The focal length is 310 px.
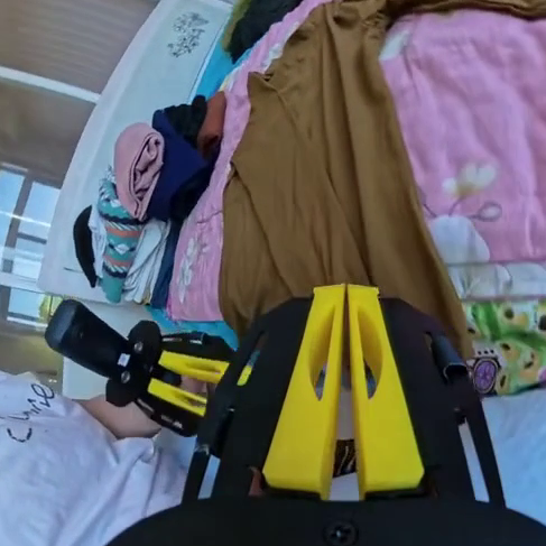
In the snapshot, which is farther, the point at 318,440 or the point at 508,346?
the point at 508,346

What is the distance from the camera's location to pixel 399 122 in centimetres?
31.2

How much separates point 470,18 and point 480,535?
1.471ft

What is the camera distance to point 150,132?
941 mm

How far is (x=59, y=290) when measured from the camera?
4.942ft

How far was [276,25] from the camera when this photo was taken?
91.8cm

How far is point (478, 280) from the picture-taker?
0.749 ft

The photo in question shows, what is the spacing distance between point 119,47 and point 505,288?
247.0 cm

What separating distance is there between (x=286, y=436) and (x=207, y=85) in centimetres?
197.7

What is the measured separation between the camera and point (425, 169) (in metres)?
0.277

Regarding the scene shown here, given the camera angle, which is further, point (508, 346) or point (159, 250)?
point (159, 250)

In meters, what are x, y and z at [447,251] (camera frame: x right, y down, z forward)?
(0.155, -0.020, 0.250)

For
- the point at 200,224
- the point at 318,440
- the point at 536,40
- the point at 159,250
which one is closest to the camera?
the point at 318,440

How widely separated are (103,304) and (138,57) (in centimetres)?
153.1

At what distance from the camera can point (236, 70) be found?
1.171 meters

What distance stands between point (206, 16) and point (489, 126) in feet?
8.346

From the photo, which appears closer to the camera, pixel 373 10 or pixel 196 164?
pixel 373 10

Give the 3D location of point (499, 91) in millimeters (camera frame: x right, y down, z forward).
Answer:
(204, -177, 215)

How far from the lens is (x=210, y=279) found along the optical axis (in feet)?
2.620

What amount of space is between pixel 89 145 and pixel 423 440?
2.036 m

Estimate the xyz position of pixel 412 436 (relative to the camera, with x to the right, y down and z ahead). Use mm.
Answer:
(30, 37, 59)

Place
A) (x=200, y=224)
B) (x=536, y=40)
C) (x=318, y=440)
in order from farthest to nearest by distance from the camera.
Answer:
(x=200, y=224) > (x=536, y=40) > (x=318, y=440)

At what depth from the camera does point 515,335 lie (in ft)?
0.684
